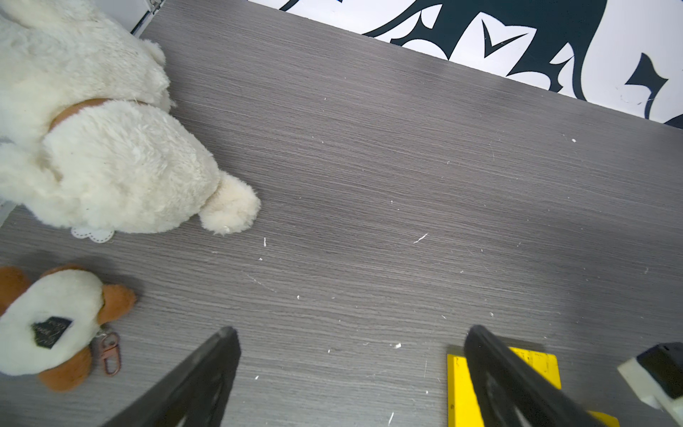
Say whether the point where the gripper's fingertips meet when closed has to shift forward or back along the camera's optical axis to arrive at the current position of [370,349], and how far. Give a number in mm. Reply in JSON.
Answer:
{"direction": "forward", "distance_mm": 150}

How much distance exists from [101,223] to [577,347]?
0.494 m

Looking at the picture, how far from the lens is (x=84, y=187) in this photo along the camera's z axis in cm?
16.7

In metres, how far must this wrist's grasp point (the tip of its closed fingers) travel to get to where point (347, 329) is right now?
0.169

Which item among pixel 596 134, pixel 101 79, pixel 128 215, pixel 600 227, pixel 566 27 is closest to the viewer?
pixel 128 215

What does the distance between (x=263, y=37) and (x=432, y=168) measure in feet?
1.125

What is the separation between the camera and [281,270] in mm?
260

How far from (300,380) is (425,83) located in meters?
0.448

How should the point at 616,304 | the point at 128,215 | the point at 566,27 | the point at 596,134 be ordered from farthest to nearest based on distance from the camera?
the point at 596,134, the point at 566,27, the point at 616,304, the point at 128,215

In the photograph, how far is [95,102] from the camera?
0.650ft

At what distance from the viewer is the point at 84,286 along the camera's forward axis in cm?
20.4

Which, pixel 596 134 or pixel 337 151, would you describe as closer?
pixel 337 151

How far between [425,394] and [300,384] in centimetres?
12.5

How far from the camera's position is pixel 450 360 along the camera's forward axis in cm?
24.7

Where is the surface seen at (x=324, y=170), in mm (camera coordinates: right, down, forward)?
(-28, -45, 317)

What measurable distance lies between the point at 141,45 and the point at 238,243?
0.233m

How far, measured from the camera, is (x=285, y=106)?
34.9 cm

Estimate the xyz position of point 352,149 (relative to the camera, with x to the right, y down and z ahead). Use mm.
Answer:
(10, -75, 338)

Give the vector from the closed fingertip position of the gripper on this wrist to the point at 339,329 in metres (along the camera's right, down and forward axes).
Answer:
(-0.006, 0.069, 0.152)

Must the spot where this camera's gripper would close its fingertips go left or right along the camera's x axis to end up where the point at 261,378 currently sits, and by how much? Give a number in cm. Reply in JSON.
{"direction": "left", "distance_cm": 7.8}

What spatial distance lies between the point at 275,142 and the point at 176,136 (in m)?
0.120

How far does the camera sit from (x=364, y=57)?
42.3 centimetres

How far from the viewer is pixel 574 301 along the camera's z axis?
0.997 feet

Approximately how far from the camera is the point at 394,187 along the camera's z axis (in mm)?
325

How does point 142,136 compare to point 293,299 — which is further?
point 293,299

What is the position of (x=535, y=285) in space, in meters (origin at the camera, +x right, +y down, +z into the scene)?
(0.243, 0.095, 0.303)

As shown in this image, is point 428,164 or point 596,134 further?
point 596,134
